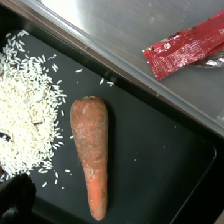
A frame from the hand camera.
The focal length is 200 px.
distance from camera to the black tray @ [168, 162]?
215mm
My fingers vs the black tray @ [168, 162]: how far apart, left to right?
right: 40mm
